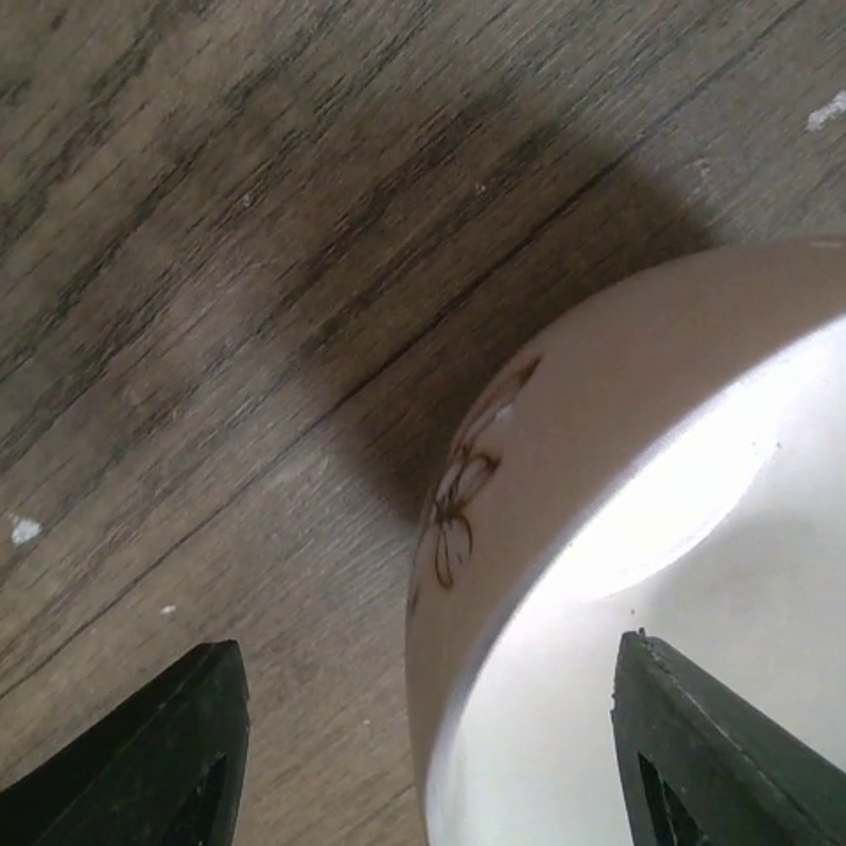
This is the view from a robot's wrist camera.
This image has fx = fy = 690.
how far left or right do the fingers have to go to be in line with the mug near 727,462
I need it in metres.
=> I'd say 0.061 metres right.
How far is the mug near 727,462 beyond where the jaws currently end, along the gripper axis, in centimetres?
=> Roughly 5.3 centimetres ahead of the tips.
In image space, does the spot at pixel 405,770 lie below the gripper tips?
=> Yes.
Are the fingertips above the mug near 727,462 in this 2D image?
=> No.
